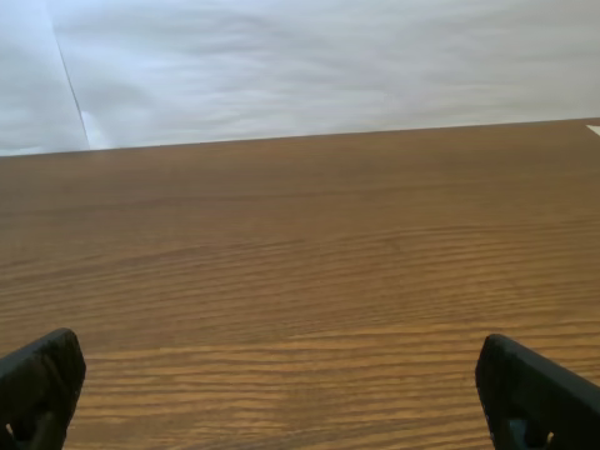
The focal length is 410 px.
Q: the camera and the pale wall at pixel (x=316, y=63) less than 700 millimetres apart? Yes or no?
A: Yes.
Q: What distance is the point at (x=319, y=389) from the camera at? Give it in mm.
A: 271 millimetres.
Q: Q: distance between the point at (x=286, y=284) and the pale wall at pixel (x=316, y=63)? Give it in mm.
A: Estimated: 351 millimetres.
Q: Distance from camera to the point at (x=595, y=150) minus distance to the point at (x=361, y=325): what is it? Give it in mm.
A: The point at (x=595, y=150) sits 258 millimetres further back.
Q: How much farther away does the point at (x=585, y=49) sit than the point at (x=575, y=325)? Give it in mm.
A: 292 millimetres, approximately.
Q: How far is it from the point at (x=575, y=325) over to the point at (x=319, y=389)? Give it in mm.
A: That's roughly 203 millimetres.
